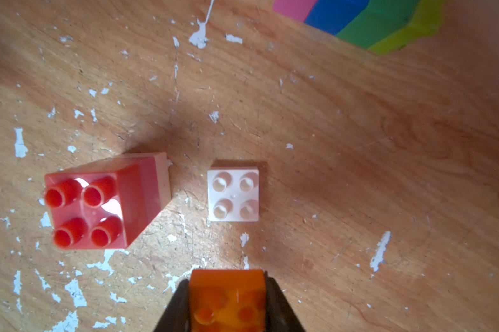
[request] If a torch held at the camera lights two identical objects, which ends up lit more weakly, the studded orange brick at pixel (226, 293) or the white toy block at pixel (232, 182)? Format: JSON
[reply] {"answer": "the white toy block"}
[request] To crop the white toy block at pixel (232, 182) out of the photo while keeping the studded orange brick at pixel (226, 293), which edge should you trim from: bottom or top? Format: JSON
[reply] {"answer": "top"}
